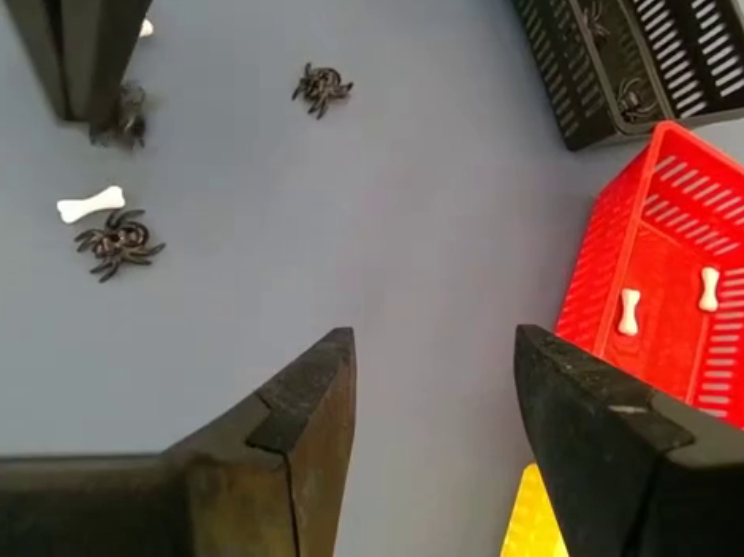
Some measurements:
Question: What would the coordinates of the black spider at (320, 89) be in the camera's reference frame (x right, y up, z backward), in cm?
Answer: (-3.2, 9.0, -25.7)

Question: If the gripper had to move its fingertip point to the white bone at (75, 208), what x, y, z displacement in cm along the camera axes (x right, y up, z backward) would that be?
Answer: (-13.9, 4.4, -10.3)

